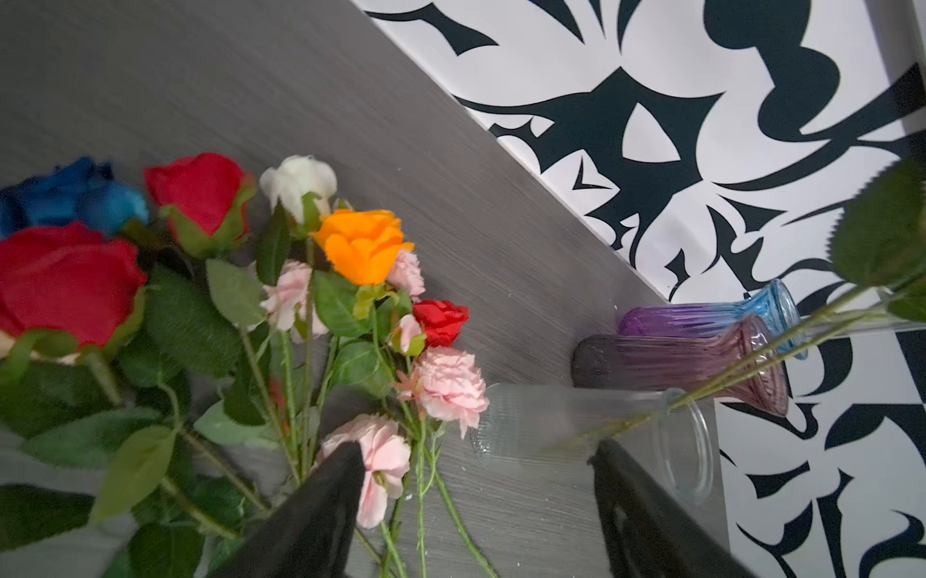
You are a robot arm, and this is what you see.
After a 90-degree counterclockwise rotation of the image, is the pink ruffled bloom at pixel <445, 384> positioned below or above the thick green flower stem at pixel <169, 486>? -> above
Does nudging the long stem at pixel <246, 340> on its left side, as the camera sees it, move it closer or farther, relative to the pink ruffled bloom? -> closer
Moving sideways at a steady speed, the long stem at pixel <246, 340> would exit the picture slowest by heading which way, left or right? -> right
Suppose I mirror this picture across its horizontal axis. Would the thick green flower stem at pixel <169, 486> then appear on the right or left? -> left
